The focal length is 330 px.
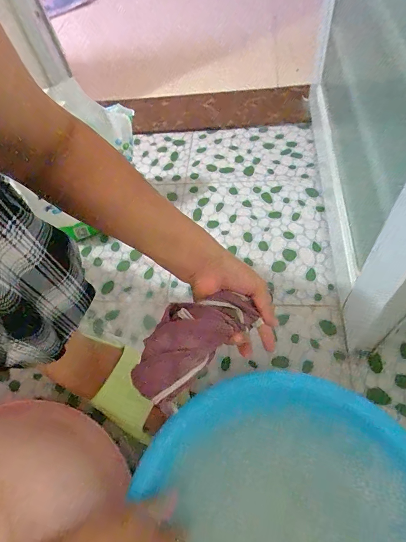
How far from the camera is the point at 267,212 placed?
0.687 metres

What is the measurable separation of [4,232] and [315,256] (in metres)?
0.528

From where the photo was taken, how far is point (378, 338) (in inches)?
18.80

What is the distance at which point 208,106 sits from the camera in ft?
3.062

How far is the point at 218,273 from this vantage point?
0.383 m

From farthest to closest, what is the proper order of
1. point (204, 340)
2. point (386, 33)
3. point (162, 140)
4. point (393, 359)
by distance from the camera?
point (162, 140) → point (386, 33) → point (393, 359) → point (204, 340)

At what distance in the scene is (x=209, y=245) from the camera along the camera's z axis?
38.1cm

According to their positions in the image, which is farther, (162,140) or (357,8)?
(162,140)

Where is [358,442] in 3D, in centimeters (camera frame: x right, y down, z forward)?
(18.2, 20.0, 38.8)

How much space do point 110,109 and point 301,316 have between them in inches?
18.97

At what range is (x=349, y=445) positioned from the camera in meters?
0.389

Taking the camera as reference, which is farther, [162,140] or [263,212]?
[162,140]

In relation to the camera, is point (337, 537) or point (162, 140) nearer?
point (337, 537)

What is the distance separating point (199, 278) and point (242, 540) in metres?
0.293

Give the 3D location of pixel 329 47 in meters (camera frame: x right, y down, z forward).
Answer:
(0.286, -0.505, 0.750)

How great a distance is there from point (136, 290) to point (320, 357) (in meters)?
0.342

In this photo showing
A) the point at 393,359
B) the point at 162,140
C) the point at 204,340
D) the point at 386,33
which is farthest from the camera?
the point at 162,140

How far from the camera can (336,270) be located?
0.591 m

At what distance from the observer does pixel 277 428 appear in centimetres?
40.9

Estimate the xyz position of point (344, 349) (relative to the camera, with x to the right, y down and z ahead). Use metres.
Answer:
(0.217, 0.121, 0.508)

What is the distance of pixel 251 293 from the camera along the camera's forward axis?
386mm

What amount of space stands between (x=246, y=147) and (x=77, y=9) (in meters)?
1.536

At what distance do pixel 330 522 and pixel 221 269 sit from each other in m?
0.307
